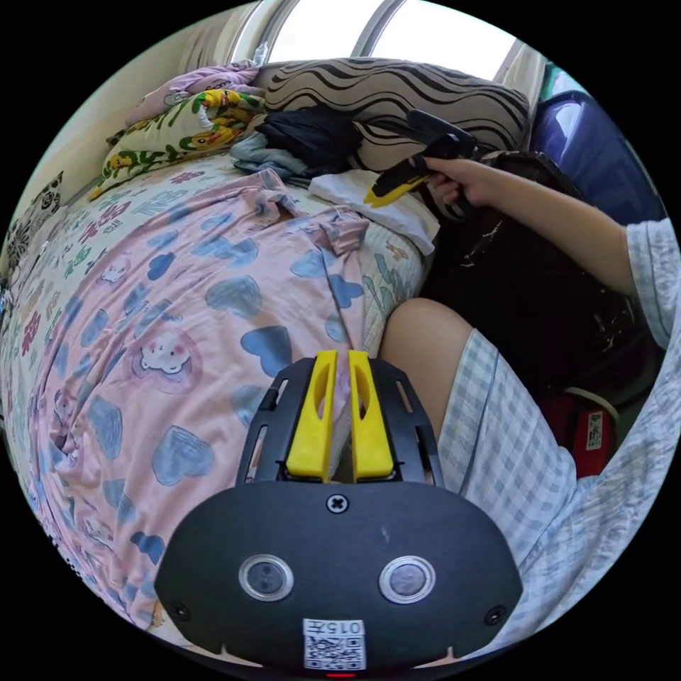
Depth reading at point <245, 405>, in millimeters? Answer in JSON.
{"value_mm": 282}
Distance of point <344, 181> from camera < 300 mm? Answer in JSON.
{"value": false}
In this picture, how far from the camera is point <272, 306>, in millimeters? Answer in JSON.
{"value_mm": 364}
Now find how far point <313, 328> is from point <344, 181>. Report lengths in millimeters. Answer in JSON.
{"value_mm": 776}
